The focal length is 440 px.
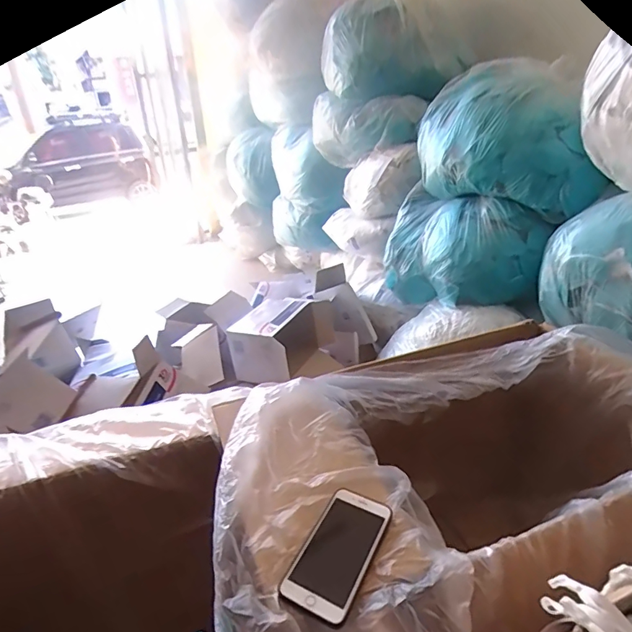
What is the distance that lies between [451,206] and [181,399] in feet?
3.969

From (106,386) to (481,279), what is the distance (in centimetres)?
133.1

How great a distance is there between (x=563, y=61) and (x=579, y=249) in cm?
78.5

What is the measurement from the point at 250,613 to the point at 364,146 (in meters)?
1.905

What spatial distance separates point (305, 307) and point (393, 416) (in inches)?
31.15

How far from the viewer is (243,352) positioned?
1.528 metres

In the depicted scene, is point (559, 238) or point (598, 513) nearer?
point (598, 513)

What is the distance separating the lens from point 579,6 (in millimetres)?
2045

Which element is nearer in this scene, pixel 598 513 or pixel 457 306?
pixel 598 513

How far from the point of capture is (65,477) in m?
0.676

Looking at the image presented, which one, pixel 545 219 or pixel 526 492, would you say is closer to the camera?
pixel 526 492

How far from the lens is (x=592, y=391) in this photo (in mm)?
903

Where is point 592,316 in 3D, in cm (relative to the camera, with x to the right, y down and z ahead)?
(75.2, 0.3, 120.8)

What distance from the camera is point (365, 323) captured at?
1.826 meters

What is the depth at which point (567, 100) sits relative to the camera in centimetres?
142.8

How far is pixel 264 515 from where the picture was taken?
56.6cm

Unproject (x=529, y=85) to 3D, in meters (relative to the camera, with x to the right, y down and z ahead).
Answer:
(0.700, -0.757, 1.454)

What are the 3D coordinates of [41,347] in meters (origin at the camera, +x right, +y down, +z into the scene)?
(-0.967, 0.110, 1.564)

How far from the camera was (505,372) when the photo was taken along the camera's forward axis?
0.895 metres

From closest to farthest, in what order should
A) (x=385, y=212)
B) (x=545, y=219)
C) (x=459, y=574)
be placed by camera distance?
(x=459, y=574), (x=545, y=219), (x=385, y=212)

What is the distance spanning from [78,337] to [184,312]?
44.8 cm

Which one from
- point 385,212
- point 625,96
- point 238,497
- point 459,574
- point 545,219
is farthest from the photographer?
point 385,212

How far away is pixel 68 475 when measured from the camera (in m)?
0.678
